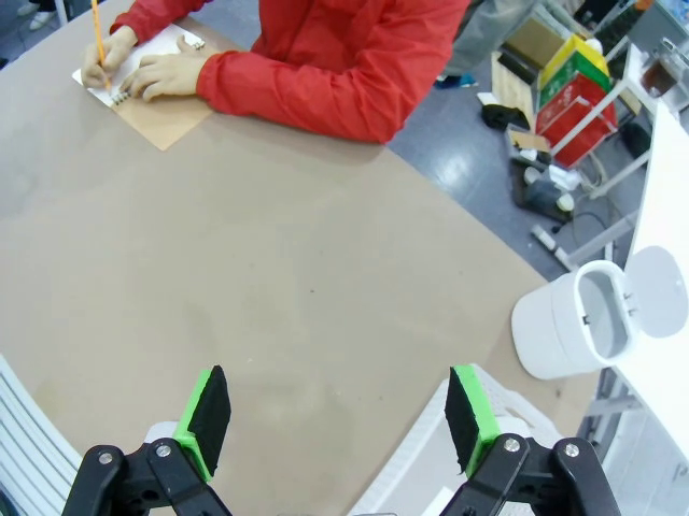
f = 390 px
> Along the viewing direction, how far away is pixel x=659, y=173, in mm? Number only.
805
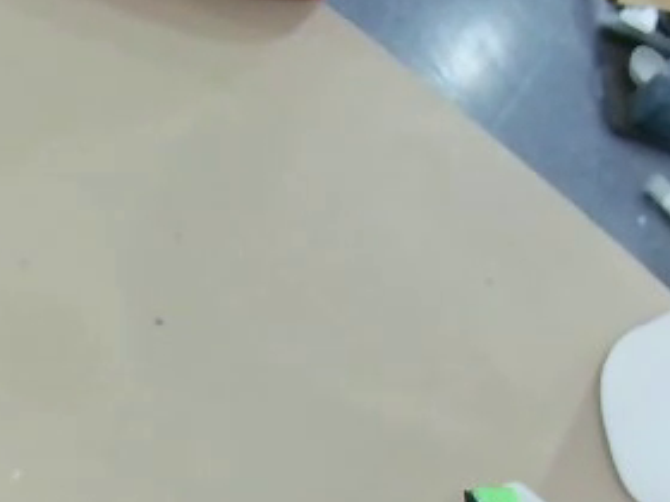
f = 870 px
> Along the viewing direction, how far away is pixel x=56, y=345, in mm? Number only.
440
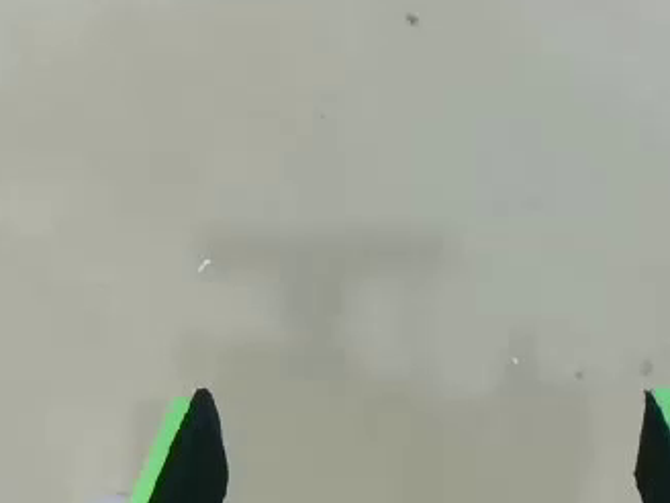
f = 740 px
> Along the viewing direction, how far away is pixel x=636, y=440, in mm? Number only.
250
